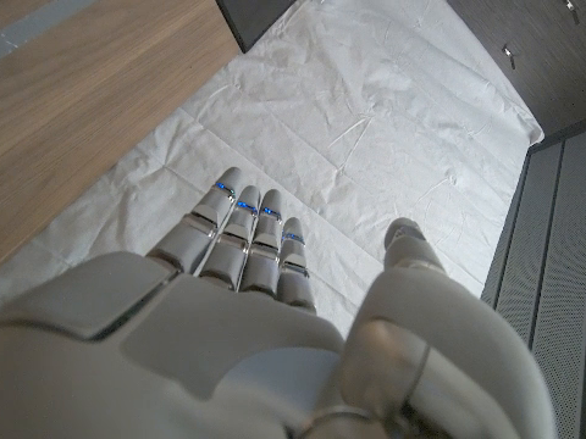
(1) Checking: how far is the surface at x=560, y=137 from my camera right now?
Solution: About 174.7 cm
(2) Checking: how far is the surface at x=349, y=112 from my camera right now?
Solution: About 68.3 cm
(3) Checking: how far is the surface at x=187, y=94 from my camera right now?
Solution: About 53.5 cm
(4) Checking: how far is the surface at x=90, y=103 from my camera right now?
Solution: About 33.8 cm
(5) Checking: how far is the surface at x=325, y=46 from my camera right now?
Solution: About 70.5 cm
